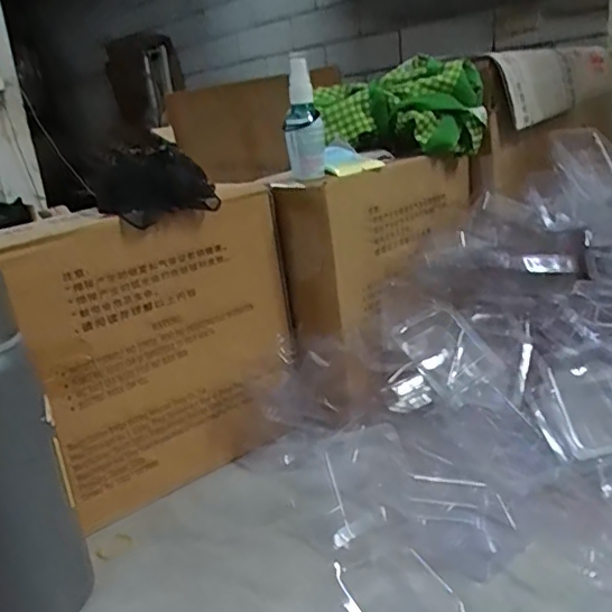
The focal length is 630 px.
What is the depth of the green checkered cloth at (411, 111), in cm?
75.4
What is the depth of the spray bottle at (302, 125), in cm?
63.5
